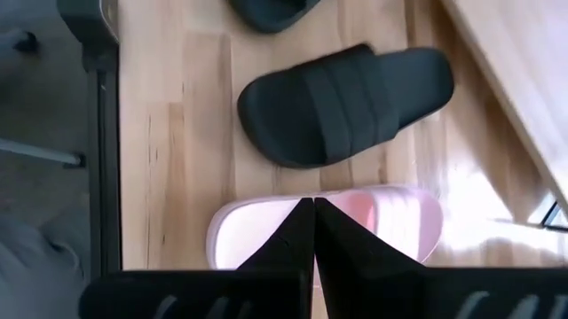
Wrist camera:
the black slide along-axis offset from the jaw tips (centimeters) ... 16.2
gripper-frame vertical shift to the black slide (centimeters; count down as positive) ... -1.4
the black slide offset from gripper (L/R) (centimeters; use signs: + is right) ... 3.9
